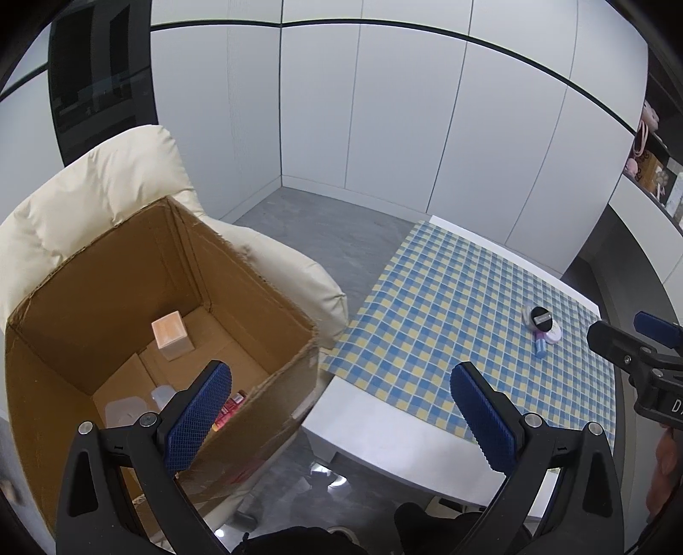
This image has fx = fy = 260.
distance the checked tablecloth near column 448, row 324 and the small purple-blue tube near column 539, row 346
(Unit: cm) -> around 18.2cm
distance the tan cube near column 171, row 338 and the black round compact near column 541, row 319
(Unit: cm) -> around 60.2cm
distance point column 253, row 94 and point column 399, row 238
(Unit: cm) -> around 102.8cm
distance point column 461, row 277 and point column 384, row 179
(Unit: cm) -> around 96.9cm
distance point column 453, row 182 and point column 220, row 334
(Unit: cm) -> around 119.0cm
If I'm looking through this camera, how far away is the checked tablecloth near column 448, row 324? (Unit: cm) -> around 38.4cm
